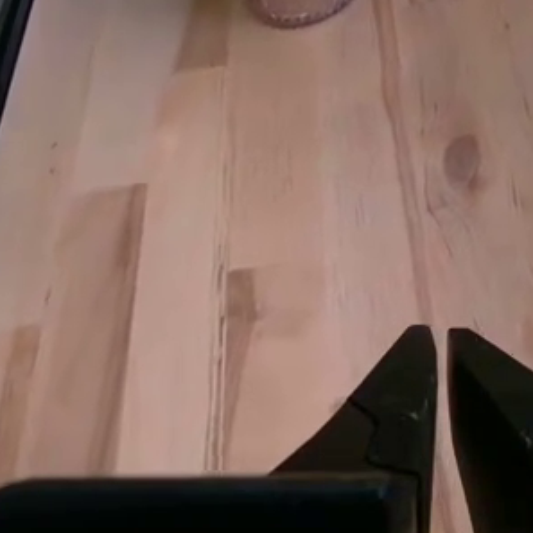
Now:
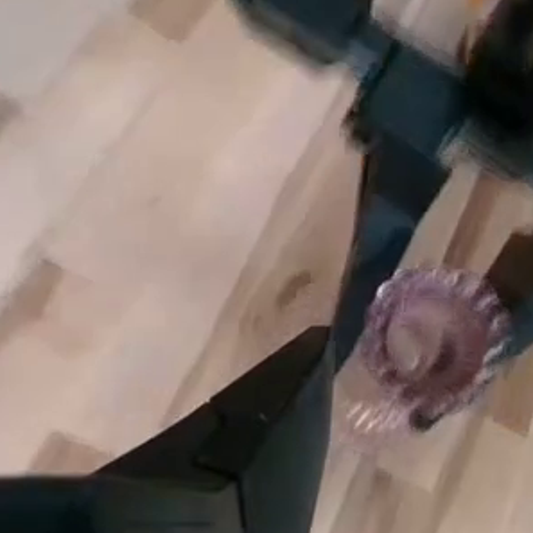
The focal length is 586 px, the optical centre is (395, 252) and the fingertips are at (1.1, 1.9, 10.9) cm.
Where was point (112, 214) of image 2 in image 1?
[260, 207]
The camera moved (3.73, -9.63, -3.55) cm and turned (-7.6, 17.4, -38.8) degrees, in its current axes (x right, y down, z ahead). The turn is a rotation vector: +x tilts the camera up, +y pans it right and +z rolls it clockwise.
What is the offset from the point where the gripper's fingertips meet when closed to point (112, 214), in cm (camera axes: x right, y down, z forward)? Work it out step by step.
In image 1: (260, 207)
Lens distortion: small
Corrected for the turn = (260, 207) rotated by (7.6, -17.4, 38.8) degrees = (157, -27)
Disparity in y = -27 − 214 = -241 px
Pixels from centre = -27 − 252 = -279 px
Depth = (focal length × move down − pixels from centre × move ahead) / disparity = (586 × (-9.63) − (-279) × (-3.55)) / (-241) = (-5643.18 − 990.45) / (-241) = -6633.63 / (-241) = 27.5 cm
Right of the camera = (x − centre x) × depth / focal length = (112 − 395) × 27.5 / 586 = -13.3 cm
Down from the camera = (y − centre y) × depth / focal length = (214 − 252) × 27.5 / 586 = -1.8 cm
Offset = (right, down, depth) − fingertips = (-13.3, -1.8, 27.5) − (1.1, 1.9, 10.9) = (-14.4, -3.7, 16.6) cm
Between the fingers? no
